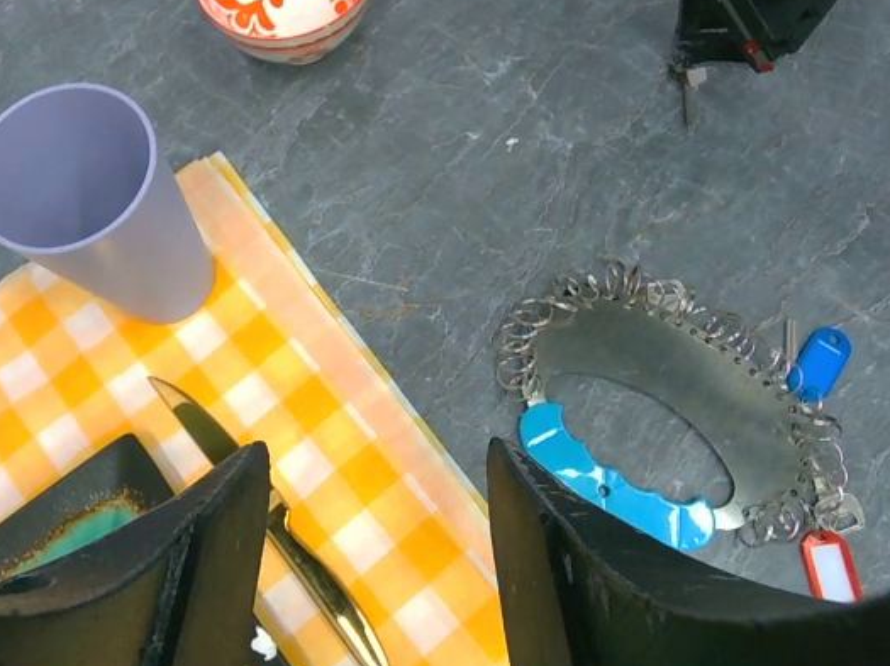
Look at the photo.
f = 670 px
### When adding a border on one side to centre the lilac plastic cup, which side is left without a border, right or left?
Right

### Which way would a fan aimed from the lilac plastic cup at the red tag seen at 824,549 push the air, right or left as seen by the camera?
Right

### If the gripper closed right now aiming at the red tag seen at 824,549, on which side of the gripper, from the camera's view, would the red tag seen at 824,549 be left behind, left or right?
Right

